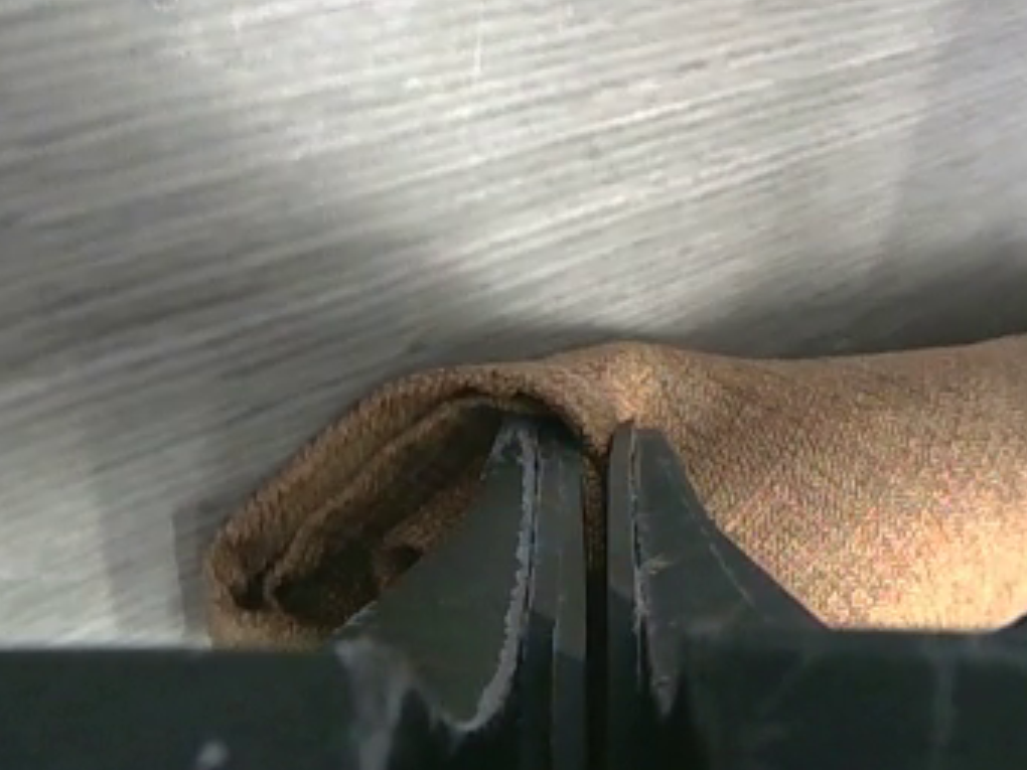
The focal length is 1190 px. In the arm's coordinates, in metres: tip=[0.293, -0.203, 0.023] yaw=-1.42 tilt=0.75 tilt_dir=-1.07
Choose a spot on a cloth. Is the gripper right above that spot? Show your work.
Cloth: pixel (910, 487)
Going straight down, the gripper lands at: (528, 392)
Gap right in the picture ≈ 0.046 m
Gap up in the picture ≈ -0.025 m
Picture right, in the arm's axes = (cos(yaw), sin(yaw)) = (cos(-1.42), sin(-1.42)) = (0.150, -0.989)
Picture up, in the arm's axes = (-sin(yaw), cos(yaw)) = (0.989, 0.150)
Move = gap right * picture right + gap up * picture up = 0.046 * (0.150, -0.989) + (-0.025) * (0.989, 0.150) = (-0.018, -0.049) m
New position = tip + move = (0.293, -0.203) + (-0.018, -0.049) = (0.275, -0.252) m
Distance to move = sqrt((-0.018)^2 + (-0.049)^2) = 0.052 m
Lined up (within 0.02 m)? 0.052 >= 0.02, so no
